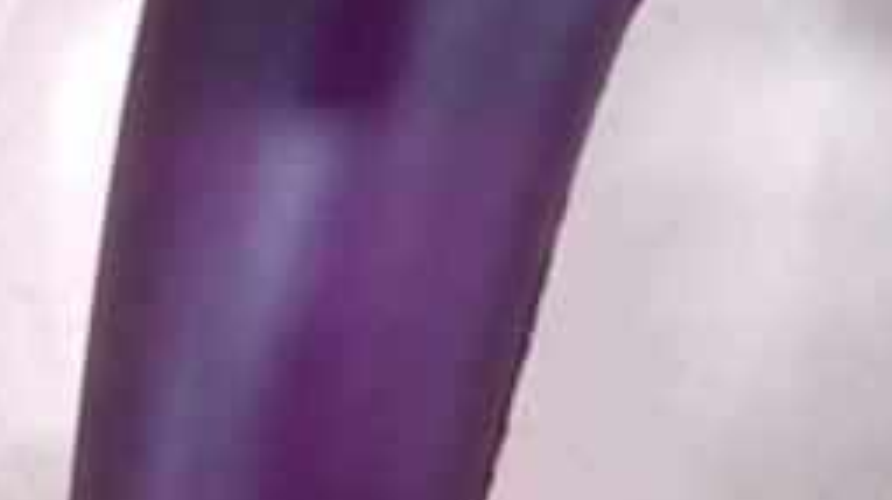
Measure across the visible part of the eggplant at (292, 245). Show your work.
Actual span: about 3.6 cm
Edge pixels: (115, 187), (530, 323)
Span in pixels = sqrt((530 - 115)^2 + (323 - 187)^2) = 437 px
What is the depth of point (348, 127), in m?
0.100
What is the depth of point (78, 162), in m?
0.186
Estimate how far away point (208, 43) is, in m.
0.102
